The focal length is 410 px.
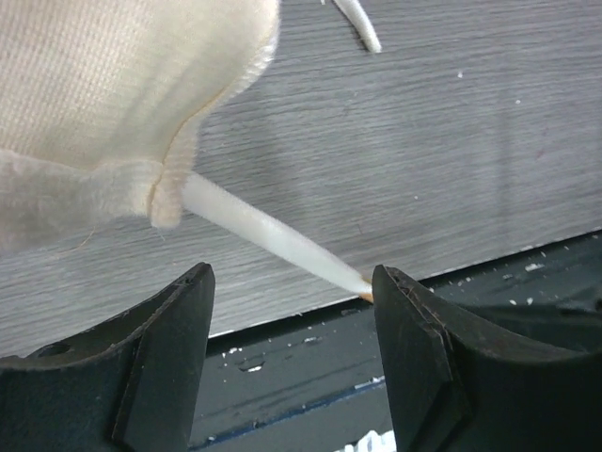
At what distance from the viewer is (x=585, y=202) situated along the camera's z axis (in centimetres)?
30.5

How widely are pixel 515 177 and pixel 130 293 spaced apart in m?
0.257

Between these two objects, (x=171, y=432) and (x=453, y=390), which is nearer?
(x=453, y=390)

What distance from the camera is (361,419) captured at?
0.288 m

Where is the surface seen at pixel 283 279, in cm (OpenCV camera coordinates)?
(-1.0, 3.2, 24.4)

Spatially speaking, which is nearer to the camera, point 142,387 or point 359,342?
point 142,387

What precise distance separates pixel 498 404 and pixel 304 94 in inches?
7.39

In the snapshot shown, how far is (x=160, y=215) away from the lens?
105mm

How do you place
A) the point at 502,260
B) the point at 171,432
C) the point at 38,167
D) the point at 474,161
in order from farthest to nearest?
1. the point at 502,260
2. the point at 474,161
3. the point at 171,432
4. the point at 38,167

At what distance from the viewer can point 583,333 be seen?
0.137 m

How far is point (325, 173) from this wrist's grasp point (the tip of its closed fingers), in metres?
0.099

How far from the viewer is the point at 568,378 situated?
0.047m

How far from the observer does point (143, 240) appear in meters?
0.213

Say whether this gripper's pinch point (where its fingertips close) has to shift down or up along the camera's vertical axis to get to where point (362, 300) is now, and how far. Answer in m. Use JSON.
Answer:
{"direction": "down", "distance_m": 0.031}

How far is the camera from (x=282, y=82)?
0.701 feet

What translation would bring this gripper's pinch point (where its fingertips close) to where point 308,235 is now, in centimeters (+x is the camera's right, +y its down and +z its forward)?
(0.5, -1.3, 9.2)

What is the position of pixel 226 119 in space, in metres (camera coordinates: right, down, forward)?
(-0.038, -0.055, 0.210)

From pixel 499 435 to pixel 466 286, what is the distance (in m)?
0.242

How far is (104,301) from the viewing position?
21.5 centimetres

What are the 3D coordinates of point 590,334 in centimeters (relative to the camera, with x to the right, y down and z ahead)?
(9.9, 3.7, 13.6)

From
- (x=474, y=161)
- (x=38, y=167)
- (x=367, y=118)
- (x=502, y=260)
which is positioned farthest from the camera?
(x=502, y=260)

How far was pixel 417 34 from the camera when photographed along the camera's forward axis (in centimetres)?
22.9

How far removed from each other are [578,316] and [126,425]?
0.486 feet

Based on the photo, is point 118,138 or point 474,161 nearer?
point 118,138

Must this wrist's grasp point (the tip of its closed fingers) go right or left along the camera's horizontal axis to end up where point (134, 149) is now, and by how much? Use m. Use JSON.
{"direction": "left", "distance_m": 0.035}

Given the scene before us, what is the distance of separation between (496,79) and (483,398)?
0.792 feet

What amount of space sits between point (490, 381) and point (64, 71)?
3.25 inches
